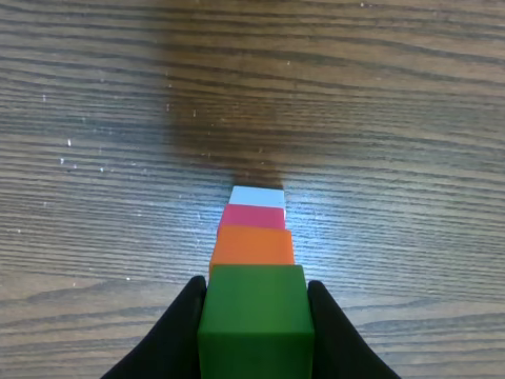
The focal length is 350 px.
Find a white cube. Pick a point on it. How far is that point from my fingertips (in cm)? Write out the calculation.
Where the fingertips would meet: at (257, 299), depth ≈ 9.9 cm
White cube: at (257, 197), depth ≈ 16.3 cm
Ahead = object depth - fingertip depth = 16.3 - 9.9 = 6.4 cm
Right of the fingertips ≈ 0.0 cm
Down from the fingertips ≈ -2.9 cm
Straight-line distance = sqrt(ahead^2 + right^2 + down^2) = sqrt(6.4^2 + 0.0^2 + (-2.9)^2) = 7.0 cm
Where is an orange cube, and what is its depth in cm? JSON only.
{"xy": [251, 247], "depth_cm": 11.3}
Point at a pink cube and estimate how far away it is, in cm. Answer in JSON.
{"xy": [253, 217], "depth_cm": 13.6}
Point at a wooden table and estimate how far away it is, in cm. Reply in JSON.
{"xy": [46, 125], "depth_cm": 16.7}
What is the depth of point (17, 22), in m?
0.152
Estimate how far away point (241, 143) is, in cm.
16.7
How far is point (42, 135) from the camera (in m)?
0.169
